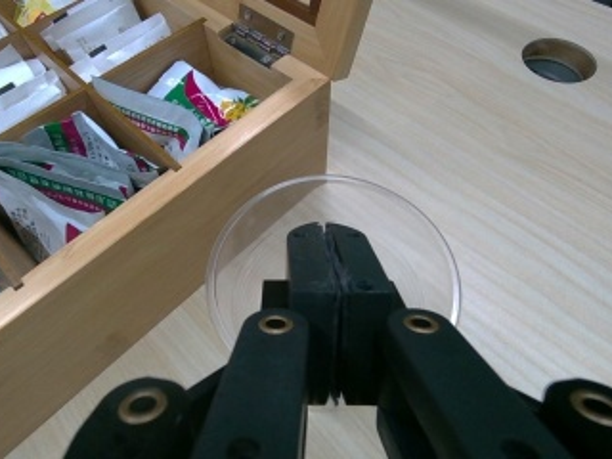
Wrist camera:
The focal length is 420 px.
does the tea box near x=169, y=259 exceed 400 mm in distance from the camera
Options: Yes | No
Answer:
No
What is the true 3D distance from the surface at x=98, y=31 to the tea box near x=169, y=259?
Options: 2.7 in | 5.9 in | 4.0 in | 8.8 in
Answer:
5.9 in
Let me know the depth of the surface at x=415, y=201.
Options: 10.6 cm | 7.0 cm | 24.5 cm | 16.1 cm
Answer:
24.5 cm
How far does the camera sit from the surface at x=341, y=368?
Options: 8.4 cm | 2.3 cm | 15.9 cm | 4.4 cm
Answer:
8.4 cm
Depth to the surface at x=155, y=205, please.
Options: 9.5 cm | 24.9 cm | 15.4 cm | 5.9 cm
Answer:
15.4 cm
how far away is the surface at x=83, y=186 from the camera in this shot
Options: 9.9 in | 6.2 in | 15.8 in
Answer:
6.2 in
